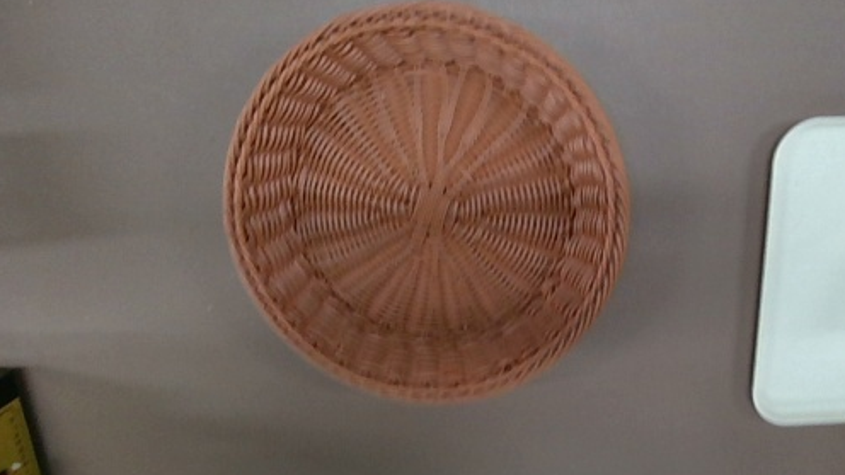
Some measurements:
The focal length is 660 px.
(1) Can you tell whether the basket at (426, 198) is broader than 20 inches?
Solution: No.
